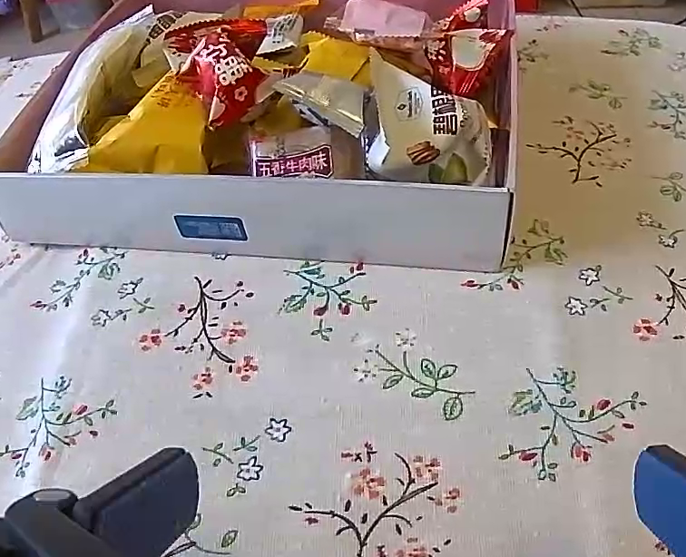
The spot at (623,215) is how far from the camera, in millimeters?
It's 291 millimeters away.
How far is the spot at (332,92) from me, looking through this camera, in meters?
It's 0.267 meters away.
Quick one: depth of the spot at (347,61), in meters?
That's 0.324 meters.
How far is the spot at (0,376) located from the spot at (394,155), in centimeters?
About 19.6 centimeters apart.
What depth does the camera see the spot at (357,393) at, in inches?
The camera is 9.7 inches from the spot at (357,393).
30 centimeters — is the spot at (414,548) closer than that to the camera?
yes
